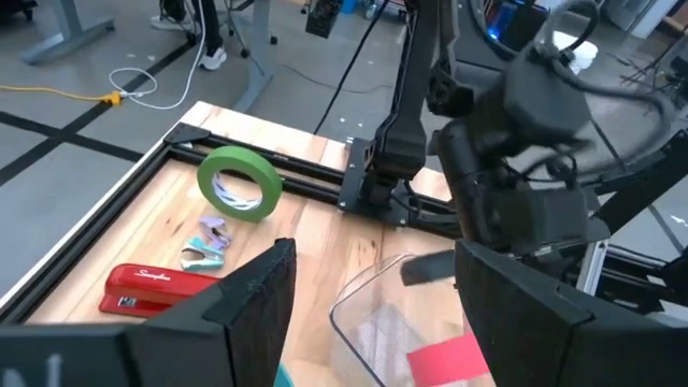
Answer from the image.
Question: When the green tape is dragged toward the photo's centre, which side of it trails, left or right?
Answer: left

Question: Tearing strips off a print of this image starting at its bottom, which of the red stapler or the green tape is torn away first?
Answer: the red stapler

Question: A crop window starts centred on the image; to bring it closer to the green tape, should it slide right or left?
Answer: left

Question: Scanning the photo from its left edge to its right, does the centre come after or before the red stapler?
Answer: after

Question: Cutting the print down the middle and keeping only the right piece, would you still have most of the red stapler?
Answer: no

